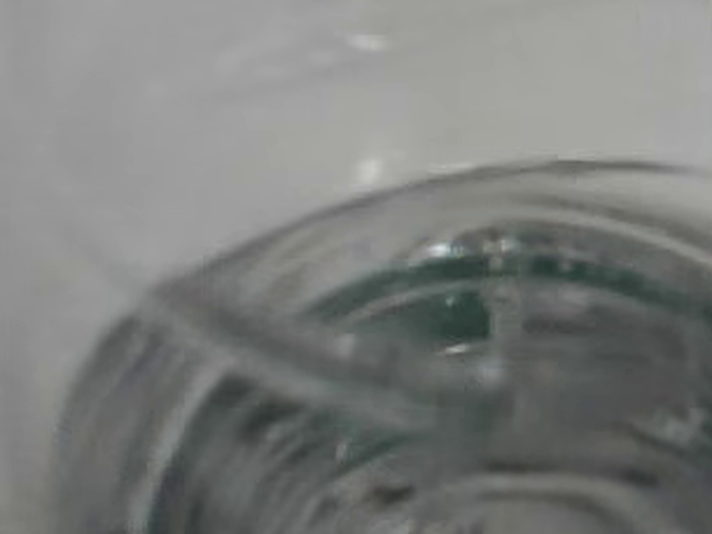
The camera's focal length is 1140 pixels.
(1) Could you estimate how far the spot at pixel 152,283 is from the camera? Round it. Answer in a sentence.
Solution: Its depth is about 22cm.
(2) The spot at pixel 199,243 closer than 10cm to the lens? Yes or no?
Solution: No.
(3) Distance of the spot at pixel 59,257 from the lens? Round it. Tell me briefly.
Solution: Depth: 23cm.
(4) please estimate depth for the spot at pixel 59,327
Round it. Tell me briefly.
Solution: About 22cm.
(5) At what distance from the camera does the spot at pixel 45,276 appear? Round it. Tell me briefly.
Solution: Somewhere near 23cm.
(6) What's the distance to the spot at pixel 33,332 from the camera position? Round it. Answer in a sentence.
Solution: Its depth is about 22cm.
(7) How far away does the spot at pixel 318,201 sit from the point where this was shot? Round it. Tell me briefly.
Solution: 24cm or so.
